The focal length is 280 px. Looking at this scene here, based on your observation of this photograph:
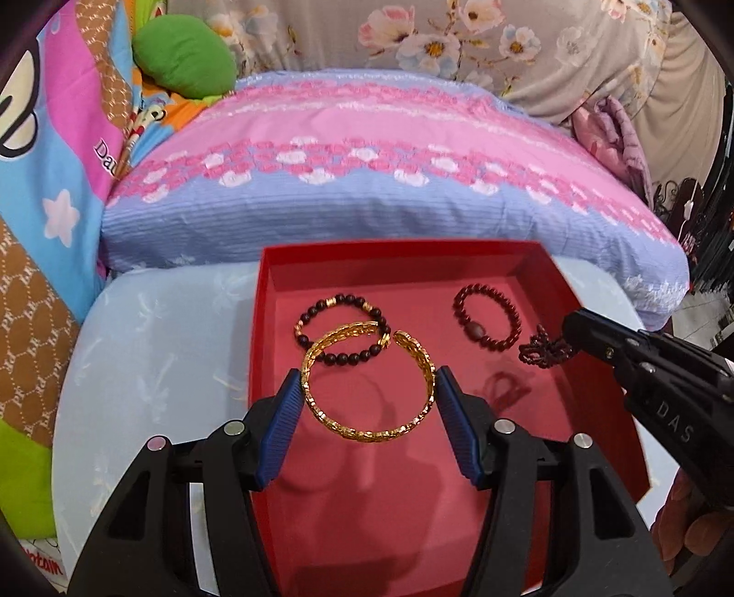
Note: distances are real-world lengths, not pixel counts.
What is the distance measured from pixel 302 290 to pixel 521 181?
0.35 metres

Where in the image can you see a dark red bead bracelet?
[477,332]

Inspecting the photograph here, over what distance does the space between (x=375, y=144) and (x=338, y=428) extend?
1.172ft

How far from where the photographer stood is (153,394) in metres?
0.16

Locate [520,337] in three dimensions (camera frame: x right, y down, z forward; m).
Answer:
(0.132, 0.034, 0.217)

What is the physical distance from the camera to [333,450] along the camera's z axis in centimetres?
15.4

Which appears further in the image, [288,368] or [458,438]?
[288,368]

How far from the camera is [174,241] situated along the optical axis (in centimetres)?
25.3

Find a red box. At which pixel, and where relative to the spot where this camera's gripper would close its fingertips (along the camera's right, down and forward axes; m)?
(258, 321), offset (-0.063, -0.021, 0.025)

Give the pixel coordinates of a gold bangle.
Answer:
[367,434]

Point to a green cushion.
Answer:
(183, 59)

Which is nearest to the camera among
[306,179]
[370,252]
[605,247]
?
[370,252]

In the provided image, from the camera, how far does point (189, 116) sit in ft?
1.33

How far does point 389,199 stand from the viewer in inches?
10.70

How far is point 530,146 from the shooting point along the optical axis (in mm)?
498

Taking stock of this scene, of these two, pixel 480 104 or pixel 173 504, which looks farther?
pixel 480 104

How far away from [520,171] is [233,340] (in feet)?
1.49

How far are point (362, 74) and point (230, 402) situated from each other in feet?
3.17

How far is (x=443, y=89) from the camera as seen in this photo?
684 millimetres

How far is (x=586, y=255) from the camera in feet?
1.06

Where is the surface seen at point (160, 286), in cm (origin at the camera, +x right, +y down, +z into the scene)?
(-19.9, -1.2, 22.0)
